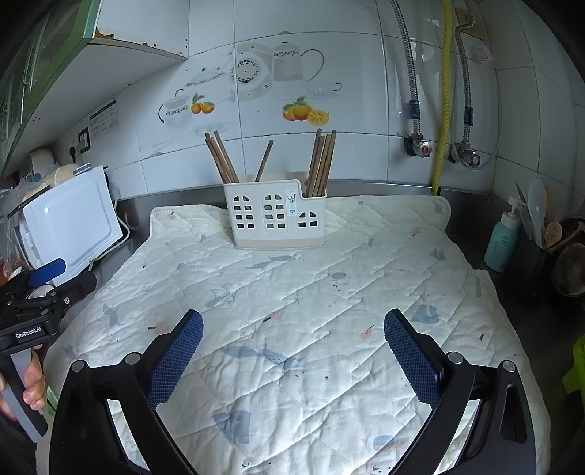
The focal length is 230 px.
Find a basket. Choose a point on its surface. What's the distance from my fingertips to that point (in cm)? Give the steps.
Where the fingertips would meet: pixel (294, 310), depth ~ 12.9 cm
Basket: pixel (271, 215), depth ~ 42.1 cm
Forward = object depth - fingertip depth = 42.1 - 12.9 = 29.2 cm
Right of the fingertips ~ -4.1 cm
Down from the fingertips ~ -9.9 cm
Distance = sqrt(forward**2 + right**2 + down**2) = sqrt(29.2**2 + (-4.1)**2 + (-9.9)**2) = 31.1 cm
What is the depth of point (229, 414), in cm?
17.8
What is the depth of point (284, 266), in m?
0.404
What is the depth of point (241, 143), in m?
0.471
